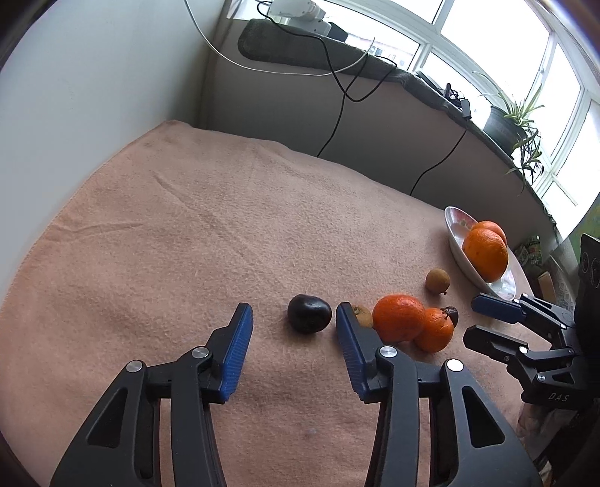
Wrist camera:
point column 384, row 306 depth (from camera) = 0.145m
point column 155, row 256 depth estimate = 0.141m
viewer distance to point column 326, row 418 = 0.107m
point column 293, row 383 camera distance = 0.117m
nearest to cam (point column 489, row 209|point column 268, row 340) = point column 268, row 340
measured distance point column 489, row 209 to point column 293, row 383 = 0.747m
